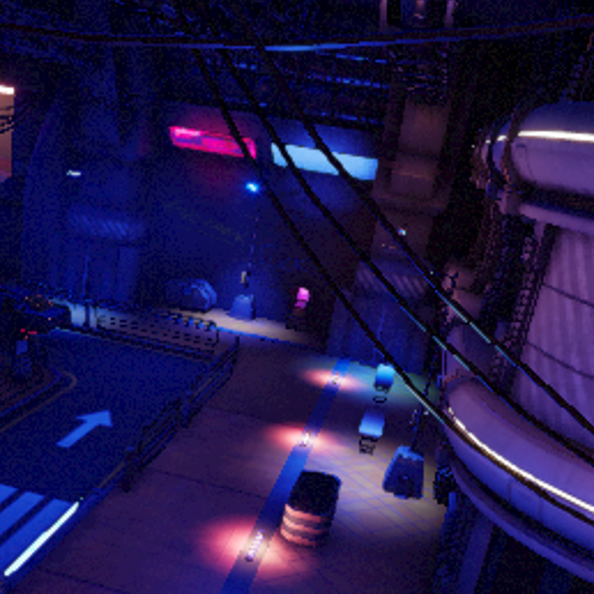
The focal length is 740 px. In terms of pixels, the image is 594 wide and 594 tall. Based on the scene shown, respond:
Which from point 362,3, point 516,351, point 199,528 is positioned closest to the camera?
point 516,351

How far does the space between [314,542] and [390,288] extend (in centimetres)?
1248

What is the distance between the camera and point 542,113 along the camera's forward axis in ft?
38.6

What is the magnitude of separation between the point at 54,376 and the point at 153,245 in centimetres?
1192

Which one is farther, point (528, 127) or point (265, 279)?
point (265, 279)

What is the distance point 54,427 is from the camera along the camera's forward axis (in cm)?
1978

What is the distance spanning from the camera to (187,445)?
19682 millimetres

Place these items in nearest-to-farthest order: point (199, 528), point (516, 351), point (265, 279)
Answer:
point (516, 351) < point (199, 528) < point (265, 279)

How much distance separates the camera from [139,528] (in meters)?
15.1

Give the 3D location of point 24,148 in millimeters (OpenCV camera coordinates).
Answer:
(-12708, -6649, 34577)

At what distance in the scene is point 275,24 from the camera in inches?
832

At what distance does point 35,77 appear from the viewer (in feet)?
104

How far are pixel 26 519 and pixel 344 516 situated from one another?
733cm

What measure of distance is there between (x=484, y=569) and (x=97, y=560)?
24.4 feet

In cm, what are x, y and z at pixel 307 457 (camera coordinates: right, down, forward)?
(25, 456, 2026)

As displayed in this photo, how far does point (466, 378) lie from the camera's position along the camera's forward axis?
13.5m

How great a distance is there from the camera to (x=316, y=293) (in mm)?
34300

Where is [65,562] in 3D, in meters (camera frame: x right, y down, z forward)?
(-4.51, 5.18, 13.45)

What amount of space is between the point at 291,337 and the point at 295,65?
12.2m

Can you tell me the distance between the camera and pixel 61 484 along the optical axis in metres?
16.7

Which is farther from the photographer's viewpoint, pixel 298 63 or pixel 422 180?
pixel 422 180

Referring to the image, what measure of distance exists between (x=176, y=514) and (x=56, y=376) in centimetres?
898
